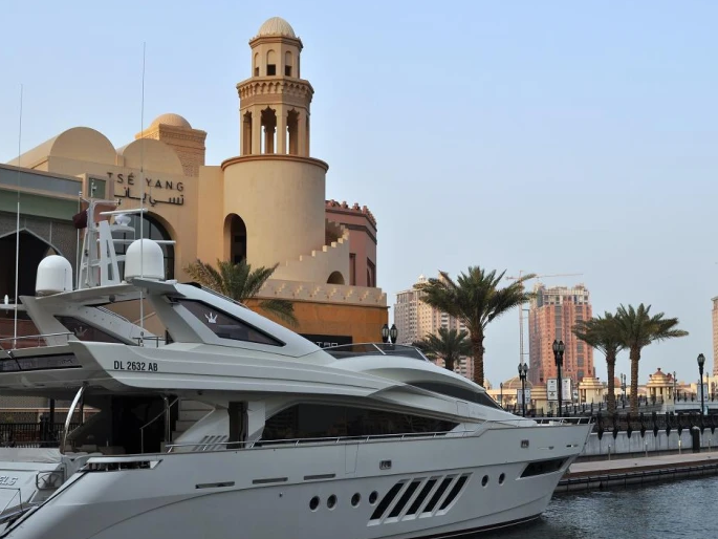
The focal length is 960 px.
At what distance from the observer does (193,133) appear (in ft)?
153

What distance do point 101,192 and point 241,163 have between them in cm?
1192

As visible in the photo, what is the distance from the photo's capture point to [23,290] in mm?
32002

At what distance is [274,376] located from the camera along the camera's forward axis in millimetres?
15478

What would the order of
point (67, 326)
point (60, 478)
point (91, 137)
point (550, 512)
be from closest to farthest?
point (60, 478) → point (67, 326) → point (550, 512) → point (91, 137)

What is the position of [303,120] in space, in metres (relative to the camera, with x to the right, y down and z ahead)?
(-2.62, -7.05, 45.21)

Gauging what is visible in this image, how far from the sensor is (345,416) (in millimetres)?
16876

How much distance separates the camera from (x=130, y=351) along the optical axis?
13710mm

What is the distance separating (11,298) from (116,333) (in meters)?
17.0

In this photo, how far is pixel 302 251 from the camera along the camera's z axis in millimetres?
43176

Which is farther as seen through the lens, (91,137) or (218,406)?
(91,137)

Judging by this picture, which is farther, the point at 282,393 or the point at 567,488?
the point at 567,488

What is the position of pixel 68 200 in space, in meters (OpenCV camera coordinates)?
(-9.51, -2.25, 31.43)

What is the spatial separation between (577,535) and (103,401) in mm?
10260

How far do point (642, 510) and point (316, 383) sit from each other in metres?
11.7

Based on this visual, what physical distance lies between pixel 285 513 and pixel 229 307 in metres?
3.43

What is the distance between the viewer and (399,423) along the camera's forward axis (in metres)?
17.6

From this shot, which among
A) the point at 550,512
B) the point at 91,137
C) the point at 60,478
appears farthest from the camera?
the point at 91,137

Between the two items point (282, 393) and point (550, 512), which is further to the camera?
point (550, 512)

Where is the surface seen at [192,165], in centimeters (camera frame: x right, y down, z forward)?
(-789, -494, 4540)

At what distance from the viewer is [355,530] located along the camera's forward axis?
53.2 feet

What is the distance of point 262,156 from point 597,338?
2261cm

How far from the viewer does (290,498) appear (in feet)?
50.1
